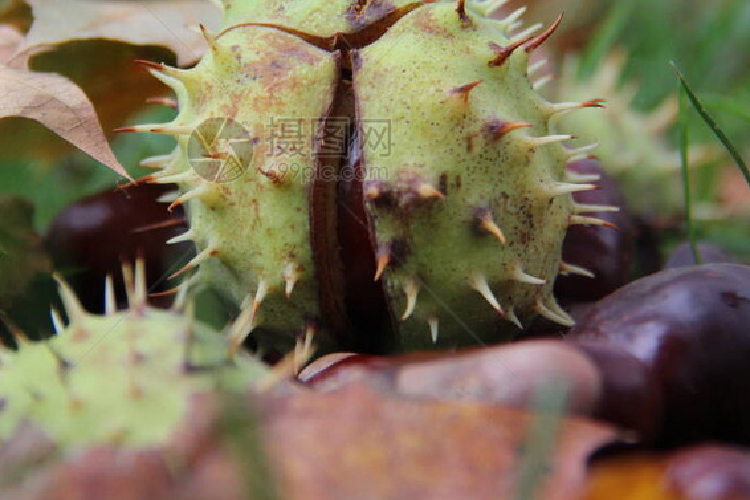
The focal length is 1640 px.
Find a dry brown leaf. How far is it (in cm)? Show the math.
Location: (118, 21)
Endpoints: (33, 21), (219, 21)
Span in pixels = 219 - 33 = 186 px
Real span ≈ 2.7 cm
Depth = focal length · real span / span in pixels = 1640 · 2.7 / 186 = 23.8 cm
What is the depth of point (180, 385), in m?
0.173
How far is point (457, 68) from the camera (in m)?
0.197
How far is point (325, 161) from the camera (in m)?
0.198
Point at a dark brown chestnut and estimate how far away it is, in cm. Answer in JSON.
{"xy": [710, 348], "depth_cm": 18.5}
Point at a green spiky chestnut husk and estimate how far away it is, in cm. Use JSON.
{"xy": [394, 171], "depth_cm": 19.3}
